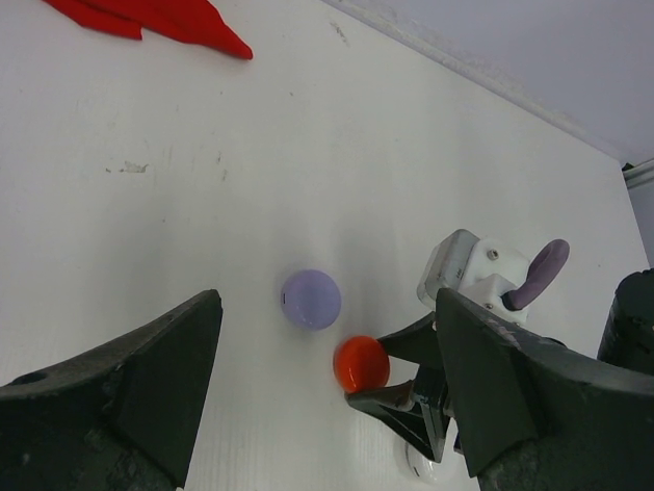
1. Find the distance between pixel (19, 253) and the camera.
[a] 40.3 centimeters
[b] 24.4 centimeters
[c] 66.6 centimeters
b
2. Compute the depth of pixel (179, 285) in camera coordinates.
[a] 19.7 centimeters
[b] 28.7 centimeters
b
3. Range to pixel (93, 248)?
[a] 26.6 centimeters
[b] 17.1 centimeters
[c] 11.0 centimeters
a
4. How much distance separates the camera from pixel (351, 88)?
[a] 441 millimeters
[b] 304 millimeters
a
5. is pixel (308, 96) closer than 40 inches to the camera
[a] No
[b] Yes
b
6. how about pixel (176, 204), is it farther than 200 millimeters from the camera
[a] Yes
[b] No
a
